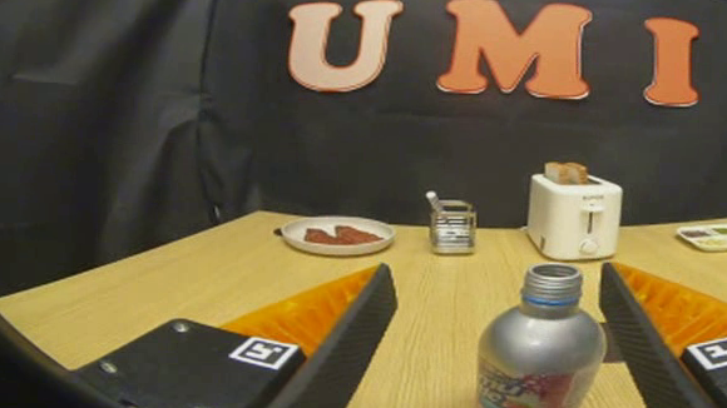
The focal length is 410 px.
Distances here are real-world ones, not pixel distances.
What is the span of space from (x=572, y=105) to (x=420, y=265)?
467 millimetres

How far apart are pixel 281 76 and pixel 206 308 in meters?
0.643

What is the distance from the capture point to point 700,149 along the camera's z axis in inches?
25.04

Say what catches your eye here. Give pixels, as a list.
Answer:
- upright bottle (539, 372)

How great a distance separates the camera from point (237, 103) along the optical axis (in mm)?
924

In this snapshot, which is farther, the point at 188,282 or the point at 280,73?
the point at 280,73

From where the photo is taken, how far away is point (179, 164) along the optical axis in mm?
923

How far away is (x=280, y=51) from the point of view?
0.873 meters

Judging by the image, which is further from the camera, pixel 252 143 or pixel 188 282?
pixel 252 143

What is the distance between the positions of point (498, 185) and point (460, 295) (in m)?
0.380

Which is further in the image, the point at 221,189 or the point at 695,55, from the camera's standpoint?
the point at 221,189

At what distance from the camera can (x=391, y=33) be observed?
2.558 ft

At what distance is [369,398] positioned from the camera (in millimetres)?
295

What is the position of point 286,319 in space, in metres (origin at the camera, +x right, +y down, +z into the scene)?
(-0.024, 0.038, 0.112)

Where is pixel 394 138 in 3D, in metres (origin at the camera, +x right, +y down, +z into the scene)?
(0.062, -0.155, 0.841)

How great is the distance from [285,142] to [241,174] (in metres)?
0.154

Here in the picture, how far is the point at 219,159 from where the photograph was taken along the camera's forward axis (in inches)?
37.48

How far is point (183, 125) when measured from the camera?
0.907 metres
